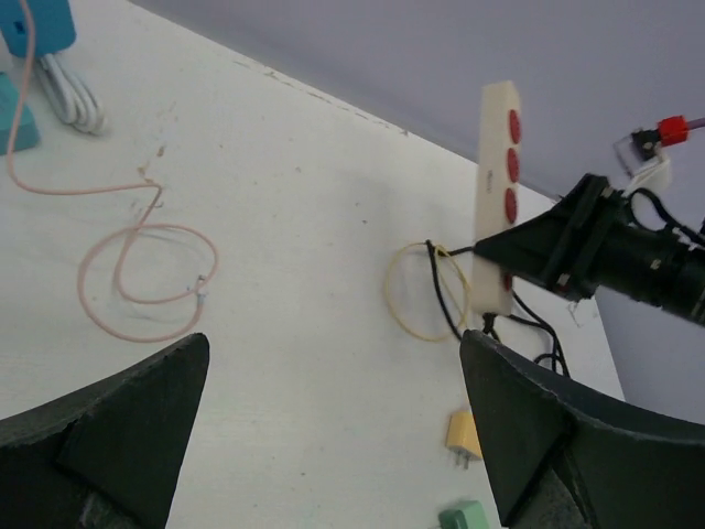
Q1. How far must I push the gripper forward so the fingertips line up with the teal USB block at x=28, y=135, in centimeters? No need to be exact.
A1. ~25 centimeters

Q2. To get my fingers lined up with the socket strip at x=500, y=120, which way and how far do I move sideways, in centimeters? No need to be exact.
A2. right 16 centimeters

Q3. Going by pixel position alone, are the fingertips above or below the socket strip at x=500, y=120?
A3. below

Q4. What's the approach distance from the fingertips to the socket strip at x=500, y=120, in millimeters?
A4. ~339 millimeters

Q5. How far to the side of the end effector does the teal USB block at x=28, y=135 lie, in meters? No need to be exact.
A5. left 0.28 meters

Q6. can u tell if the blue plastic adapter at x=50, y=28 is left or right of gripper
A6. left

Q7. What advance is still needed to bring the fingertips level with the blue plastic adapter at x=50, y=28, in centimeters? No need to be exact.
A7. ~32 centimeters

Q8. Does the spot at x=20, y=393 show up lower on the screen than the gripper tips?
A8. yes

